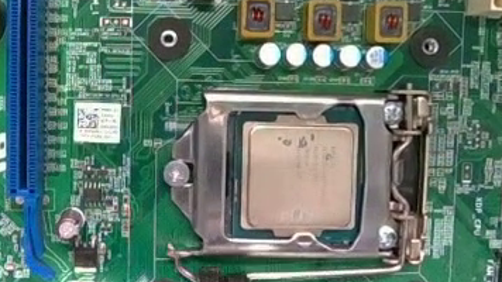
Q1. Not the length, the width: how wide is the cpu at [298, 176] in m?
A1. It's about 0.032 m across.

